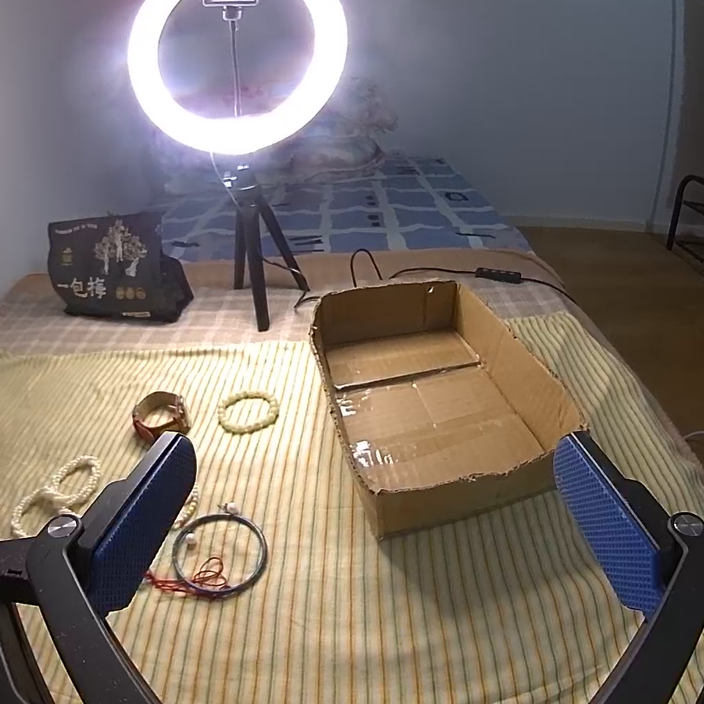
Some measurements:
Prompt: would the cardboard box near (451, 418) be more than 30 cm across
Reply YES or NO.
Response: NO

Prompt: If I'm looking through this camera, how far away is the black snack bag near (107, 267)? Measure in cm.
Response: It's roughly 51.0 cm from the lens.

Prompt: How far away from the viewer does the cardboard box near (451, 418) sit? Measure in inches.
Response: The cardboard box near (451, 418) sits about 14.5 in away.

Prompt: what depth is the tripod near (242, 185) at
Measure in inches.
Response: I'd say 19.5 in.

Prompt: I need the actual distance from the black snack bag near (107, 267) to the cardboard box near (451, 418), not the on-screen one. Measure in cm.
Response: Just about 48.7 cm.

